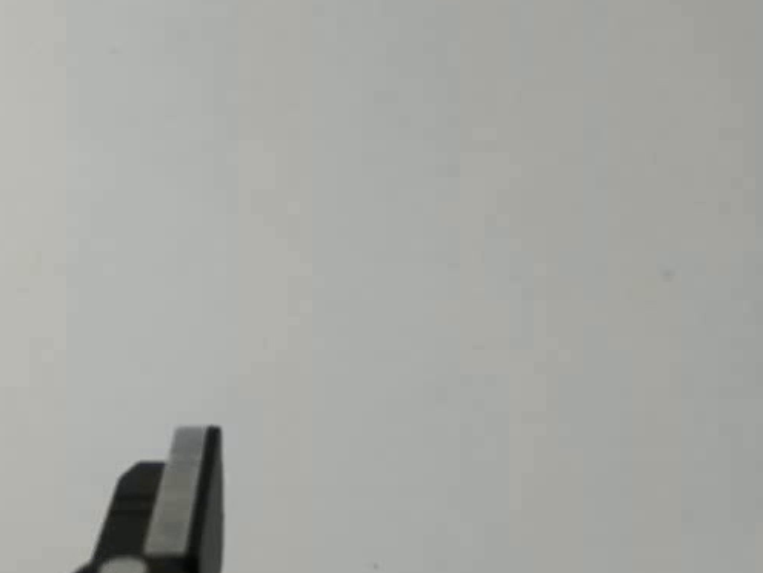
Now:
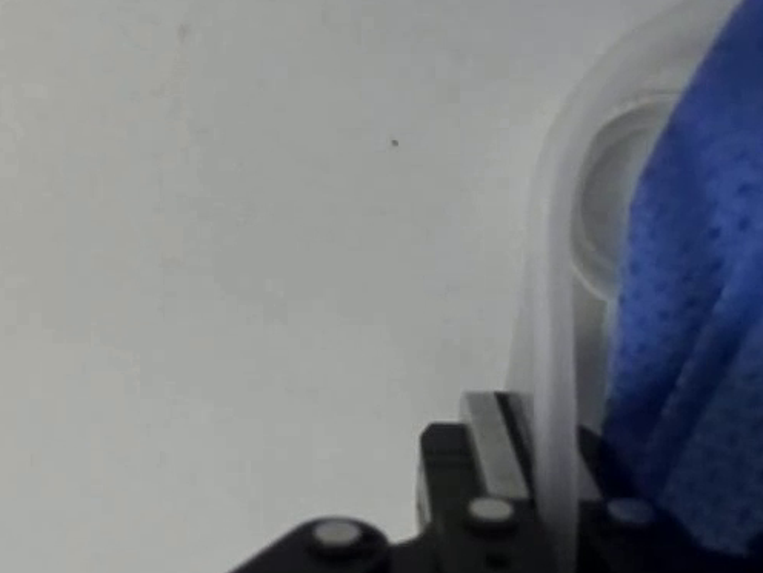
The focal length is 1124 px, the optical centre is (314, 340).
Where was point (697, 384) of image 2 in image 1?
out of view
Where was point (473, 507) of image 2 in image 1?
on the gripper
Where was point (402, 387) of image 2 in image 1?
out of view
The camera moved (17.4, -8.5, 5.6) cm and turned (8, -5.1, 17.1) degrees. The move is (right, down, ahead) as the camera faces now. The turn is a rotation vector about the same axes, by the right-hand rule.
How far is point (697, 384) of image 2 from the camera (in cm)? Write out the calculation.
Match in image 1: out of view, so can't triangulate
Estimated depth: about 16.7 cm
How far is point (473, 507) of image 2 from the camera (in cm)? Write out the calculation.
Match in image 1: it moves with the camera, so can't triangulate
Estimated depth: about 13.2 cm
